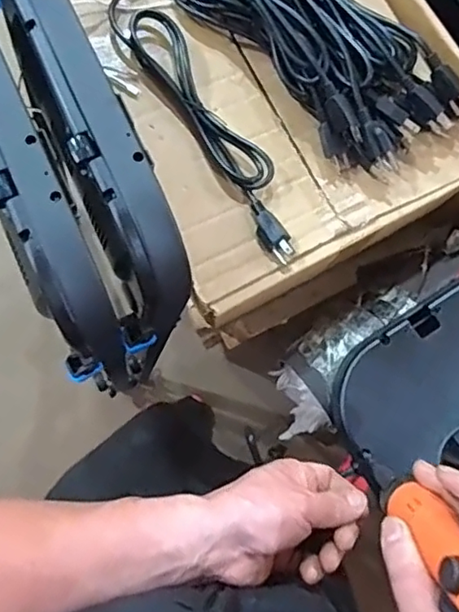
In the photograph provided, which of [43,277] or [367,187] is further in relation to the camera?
[367,187]

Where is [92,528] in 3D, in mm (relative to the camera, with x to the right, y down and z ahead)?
(-98, 156, 447)

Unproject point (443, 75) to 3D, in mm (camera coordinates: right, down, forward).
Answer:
(212, -229, 534)

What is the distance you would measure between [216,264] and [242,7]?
0.887 ft

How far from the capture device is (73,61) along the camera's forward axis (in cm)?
43.9

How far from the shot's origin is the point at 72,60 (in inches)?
17.27

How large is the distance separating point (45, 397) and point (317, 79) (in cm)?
120.0

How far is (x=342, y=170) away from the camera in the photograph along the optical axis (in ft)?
1.926

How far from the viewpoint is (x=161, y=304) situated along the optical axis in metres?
0.509

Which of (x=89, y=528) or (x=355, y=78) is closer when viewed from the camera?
(x=89, y=528)

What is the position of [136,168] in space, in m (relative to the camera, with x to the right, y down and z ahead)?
(-0.071, -0.106, 0.430)

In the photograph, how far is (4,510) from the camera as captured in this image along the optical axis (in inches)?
16.94

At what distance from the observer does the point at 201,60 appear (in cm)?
59.2

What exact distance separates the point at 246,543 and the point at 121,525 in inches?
3.73

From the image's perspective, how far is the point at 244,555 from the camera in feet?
1.559

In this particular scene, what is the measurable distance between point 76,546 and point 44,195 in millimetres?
252

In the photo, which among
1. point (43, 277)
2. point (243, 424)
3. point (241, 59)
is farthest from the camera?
point (243, 424)

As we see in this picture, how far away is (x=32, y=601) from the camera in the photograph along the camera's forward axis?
425 millimetres

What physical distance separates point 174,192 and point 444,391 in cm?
32.5

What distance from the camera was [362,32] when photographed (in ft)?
1.809

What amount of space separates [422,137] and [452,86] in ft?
0.206

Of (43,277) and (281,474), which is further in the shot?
(281,474)

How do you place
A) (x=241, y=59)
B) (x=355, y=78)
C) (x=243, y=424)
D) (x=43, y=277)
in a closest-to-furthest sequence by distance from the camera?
(x=43, y=277), (x=355, y=78), (x=241, y=59), (x=243, y=424)
